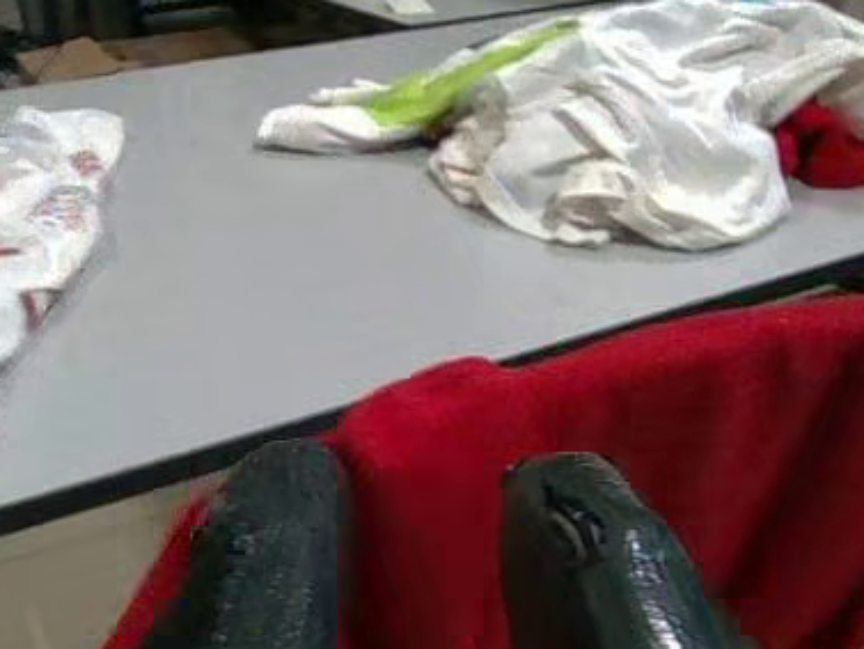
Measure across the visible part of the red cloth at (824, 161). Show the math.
Real size: about 4.7 cm
Edges: (807, 185), (849, 130)
Apparent size = sqrt((849 - 807)^2 + (185 - 130)^2) = 69 px
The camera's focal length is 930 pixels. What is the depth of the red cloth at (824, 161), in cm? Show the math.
Distance from the camera = focal length * real size / apparent size = 930 * 4.7 / 69 = 63.3 cm
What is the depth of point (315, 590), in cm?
7.0
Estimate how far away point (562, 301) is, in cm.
50.3
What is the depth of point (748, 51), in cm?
67.7
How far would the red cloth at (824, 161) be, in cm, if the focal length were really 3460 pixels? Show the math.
Distance from the camera = focal length * real size / apparent size = 3460 * 4.7 / 69 = 235.7 cm
